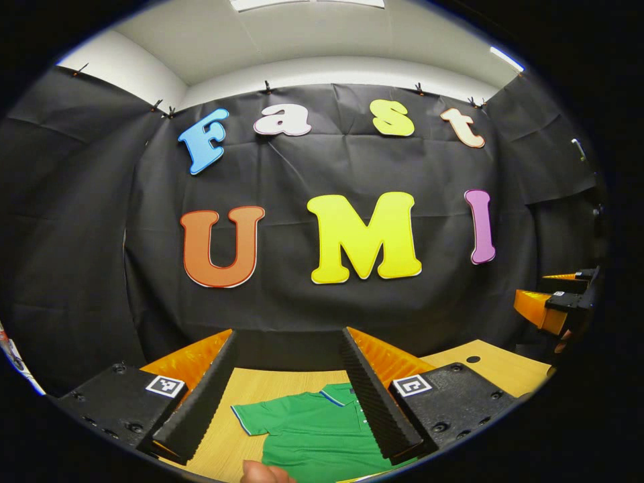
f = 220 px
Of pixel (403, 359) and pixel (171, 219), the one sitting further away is pixel (171, 219).
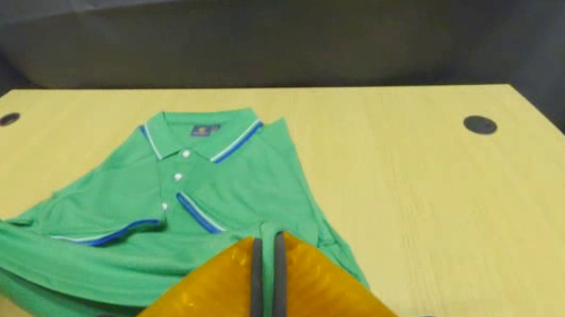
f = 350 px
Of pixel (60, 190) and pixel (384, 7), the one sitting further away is pixel (384, 7).
